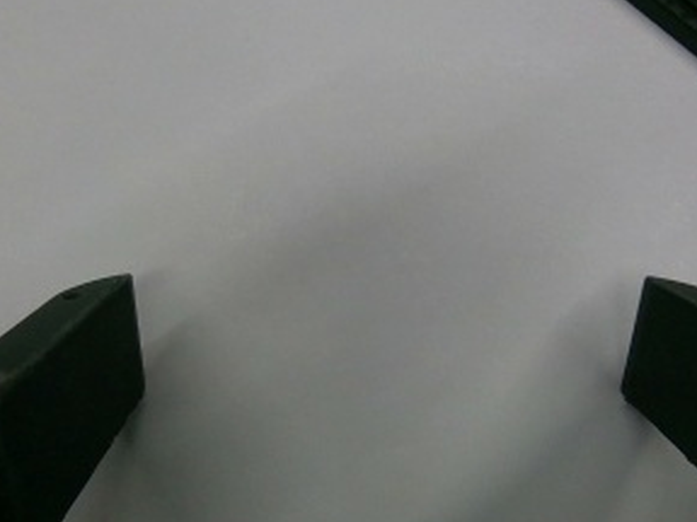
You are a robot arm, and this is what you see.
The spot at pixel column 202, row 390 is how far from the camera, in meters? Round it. 0.10 meters or so.
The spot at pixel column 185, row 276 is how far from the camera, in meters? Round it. 0.11 meters or so.
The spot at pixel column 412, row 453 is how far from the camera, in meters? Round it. 0.10 meters or so.
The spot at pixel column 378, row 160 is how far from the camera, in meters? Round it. 0.12 meters or so.
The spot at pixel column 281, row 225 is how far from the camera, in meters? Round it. 0.11 meters or so.
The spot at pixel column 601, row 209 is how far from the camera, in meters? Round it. 0.11 meters or so.
